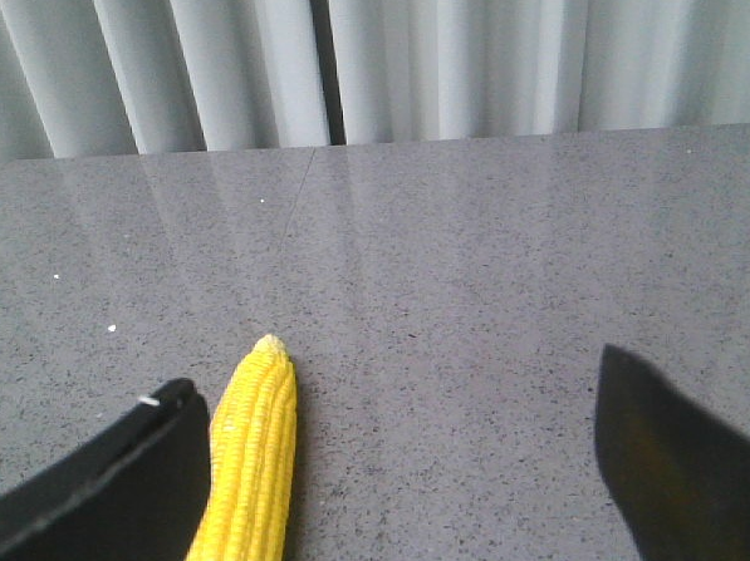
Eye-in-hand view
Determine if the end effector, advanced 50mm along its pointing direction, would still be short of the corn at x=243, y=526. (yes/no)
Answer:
yes
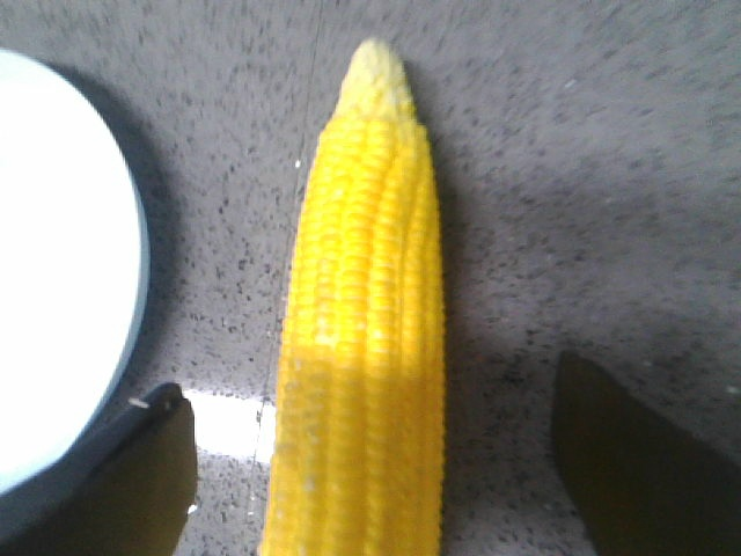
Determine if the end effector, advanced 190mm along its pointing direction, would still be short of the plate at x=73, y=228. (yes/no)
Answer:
no
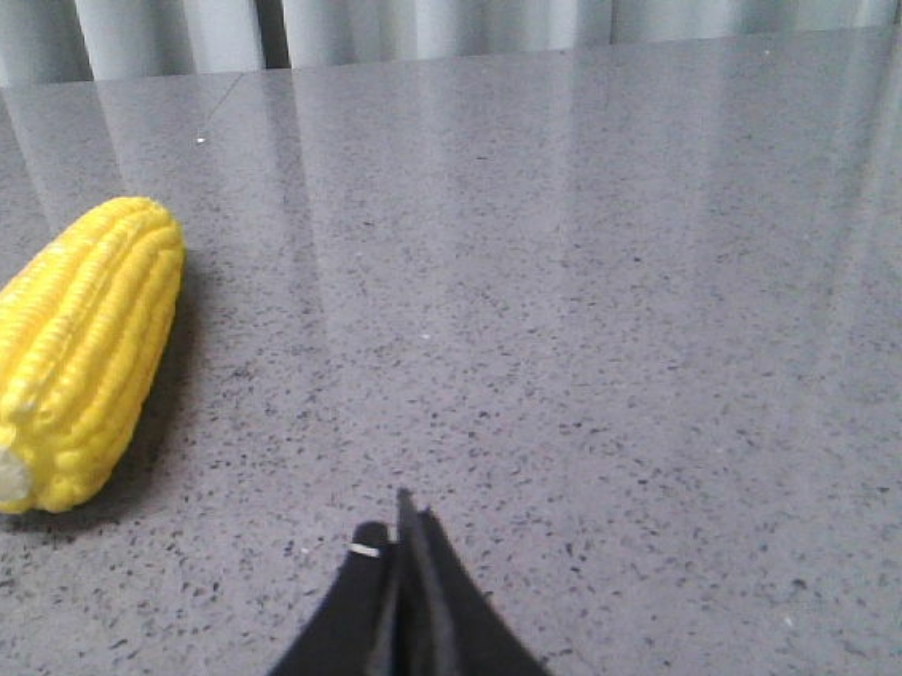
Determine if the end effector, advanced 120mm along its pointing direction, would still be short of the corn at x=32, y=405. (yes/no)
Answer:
no
